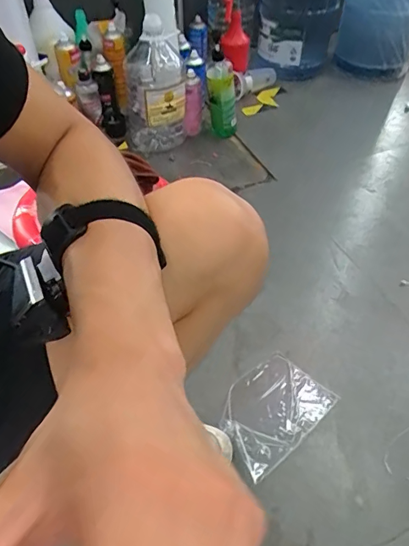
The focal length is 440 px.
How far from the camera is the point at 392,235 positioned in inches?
41.98

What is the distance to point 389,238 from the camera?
105.5 cm

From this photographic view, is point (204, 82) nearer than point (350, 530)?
No

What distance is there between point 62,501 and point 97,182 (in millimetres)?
225

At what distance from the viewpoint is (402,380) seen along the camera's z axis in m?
0.789

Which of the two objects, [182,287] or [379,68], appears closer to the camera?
[182,287]

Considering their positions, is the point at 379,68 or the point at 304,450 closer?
the point at 304,450

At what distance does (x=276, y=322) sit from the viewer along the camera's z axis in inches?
34.71

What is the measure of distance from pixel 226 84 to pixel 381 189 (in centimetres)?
51.1

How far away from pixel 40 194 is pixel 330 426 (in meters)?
0.620

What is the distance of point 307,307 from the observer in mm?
912

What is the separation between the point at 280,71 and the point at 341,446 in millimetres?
1290

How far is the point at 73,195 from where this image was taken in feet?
0.987

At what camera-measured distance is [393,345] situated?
847mm

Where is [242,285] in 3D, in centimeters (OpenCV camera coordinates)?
(3.2, 1.1, 36.6)

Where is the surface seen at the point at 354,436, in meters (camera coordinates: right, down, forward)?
(0.250, 0.272, 0.730)

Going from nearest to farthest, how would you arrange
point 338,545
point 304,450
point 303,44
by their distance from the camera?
point 338,545 < point 304,450 < point 303,44

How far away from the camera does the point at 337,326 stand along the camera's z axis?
2.884ft

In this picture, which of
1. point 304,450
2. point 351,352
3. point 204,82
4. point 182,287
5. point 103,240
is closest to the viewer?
point 103,240

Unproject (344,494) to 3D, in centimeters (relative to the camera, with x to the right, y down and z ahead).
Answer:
(21.5, 34.0, 67.2)

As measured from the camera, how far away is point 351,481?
683 mm

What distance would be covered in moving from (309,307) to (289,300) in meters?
0.043

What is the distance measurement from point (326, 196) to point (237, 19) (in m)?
0.650
